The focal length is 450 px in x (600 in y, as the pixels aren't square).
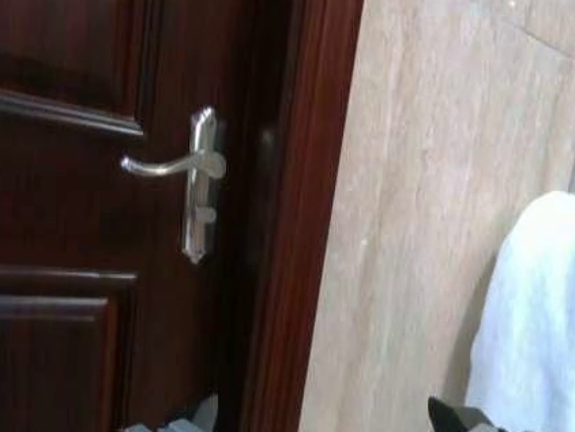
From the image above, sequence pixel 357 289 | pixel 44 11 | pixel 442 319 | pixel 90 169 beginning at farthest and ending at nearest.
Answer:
pixel 442 319
pixel 357 289
pixel 90 169
pixel 44 11

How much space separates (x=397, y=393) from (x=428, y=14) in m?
0.40

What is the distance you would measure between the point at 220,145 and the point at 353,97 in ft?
0.57

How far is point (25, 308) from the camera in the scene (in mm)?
516

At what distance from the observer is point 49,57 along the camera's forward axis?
492 millimetres

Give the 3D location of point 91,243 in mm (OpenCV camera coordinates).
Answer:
(-232, 25, 536)

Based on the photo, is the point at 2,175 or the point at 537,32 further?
the point at 537,32

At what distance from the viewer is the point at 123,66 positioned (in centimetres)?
52.4

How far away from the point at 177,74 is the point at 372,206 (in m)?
0.27

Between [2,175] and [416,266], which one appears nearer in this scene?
[2,175]

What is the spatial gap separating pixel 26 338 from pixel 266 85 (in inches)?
14.27

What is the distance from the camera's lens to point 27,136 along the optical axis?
19.39 inches

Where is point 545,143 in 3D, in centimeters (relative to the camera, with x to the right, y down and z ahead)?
(42.4, -8.8, 71.6)

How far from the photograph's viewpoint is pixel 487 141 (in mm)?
653

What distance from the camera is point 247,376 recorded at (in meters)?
0.55

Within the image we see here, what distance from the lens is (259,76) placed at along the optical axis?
1.853 feet

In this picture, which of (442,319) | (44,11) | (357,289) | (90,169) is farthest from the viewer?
(442,319)

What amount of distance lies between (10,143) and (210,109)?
220 millimetres

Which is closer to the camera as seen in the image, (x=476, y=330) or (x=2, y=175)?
(x=2, y=175)

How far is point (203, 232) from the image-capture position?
0.58 metres

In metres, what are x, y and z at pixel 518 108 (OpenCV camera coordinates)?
(0.354, -0.123, 0.673)

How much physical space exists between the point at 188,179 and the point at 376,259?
10.16 inches

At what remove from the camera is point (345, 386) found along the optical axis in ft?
1.98
